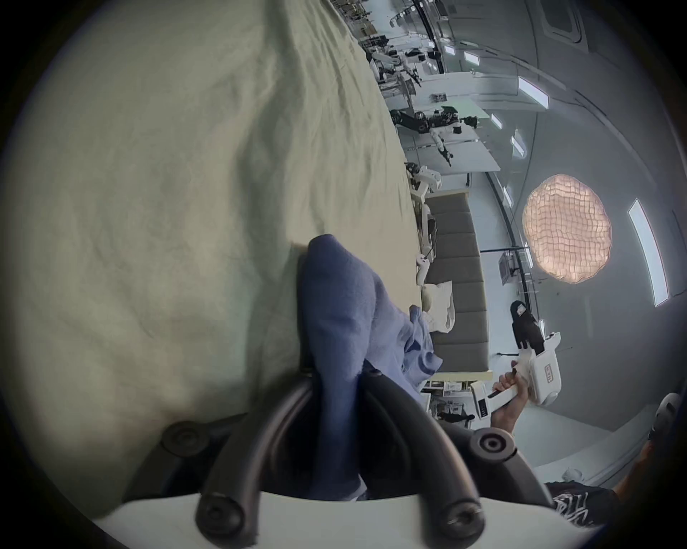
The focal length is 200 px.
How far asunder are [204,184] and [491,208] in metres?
8.772

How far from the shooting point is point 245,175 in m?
0.080

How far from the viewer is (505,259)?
5659 mm

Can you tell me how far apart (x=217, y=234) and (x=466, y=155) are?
3.575 meters

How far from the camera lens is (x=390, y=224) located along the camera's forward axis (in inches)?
15.04

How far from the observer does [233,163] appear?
7.3cm

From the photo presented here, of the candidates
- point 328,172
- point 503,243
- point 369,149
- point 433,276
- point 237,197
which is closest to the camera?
point 237,197

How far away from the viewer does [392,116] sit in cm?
202.7

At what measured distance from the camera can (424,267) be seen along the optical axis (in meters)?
0.732

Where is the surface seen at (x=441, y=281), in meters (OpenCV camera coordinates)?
(0.535, 0.036, 1.028)

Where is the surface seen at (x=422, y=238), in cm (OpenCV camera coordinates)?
(35.6, -16.6, 87.3)

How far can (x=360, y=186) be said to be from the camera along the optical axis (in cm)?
23.1

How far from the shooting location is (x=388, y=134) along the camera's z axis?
528 mm

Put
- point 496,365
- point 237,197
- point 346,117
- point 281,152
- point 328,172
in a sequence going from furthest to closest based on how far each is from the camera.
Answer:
point 496,365 > point 346,117 > point 328,172 > point 281,152 > point 237,197

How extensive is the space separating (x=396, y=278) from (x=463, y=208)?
1061 mm

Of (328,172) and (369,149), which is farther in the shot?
(369,149)

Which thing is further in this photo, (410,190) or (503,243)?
(503,243)

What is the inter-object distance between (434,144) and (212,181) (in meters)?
3.913

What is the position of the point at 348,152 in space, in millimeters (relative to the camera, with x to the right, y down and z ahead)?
(5, -140, 203)

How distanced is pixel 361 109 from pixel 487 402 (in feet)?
1.928

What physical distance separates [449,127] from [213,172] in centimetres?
284.8

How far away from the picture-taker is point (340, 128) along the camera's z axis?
0.611ft

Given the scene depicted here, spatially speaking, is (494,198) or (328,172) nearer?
(328,172)
